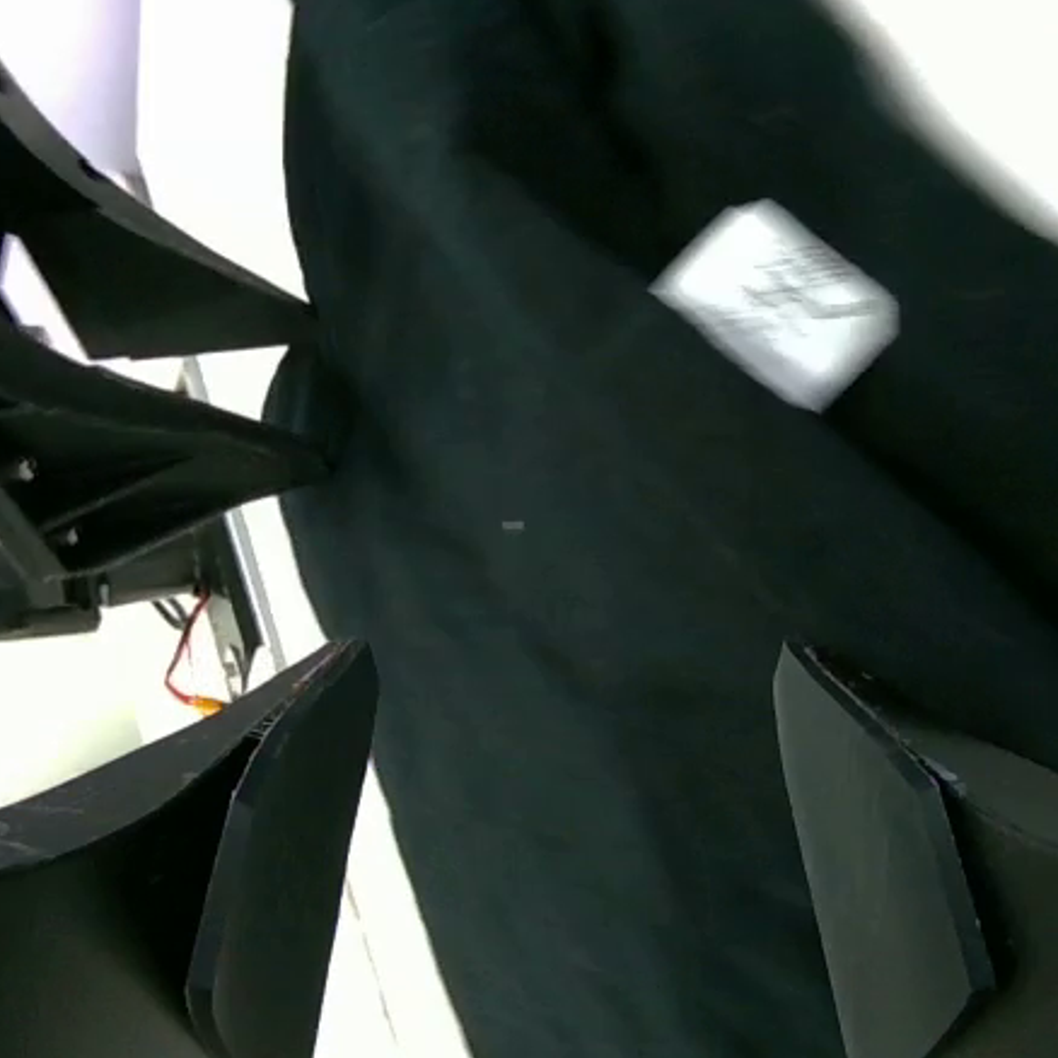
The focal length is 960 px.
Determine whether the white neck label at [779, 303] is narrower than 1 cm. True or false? False.
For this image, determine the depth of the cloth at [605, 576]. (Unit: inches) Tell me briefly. From where the picture was taken, the cloth at [605, 576] is about 7.5 in away.
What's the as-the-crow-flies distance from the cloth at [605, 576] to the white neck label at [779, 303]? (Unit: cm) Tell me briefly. Going straight from the cloth at [605, 576] to the white neck label at [779, 303] covers 6.4 cm.
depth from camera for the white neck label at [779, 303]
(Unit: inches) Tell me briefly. The camera sees the white neck label at [779, 303] at a depth of 6.1 in.
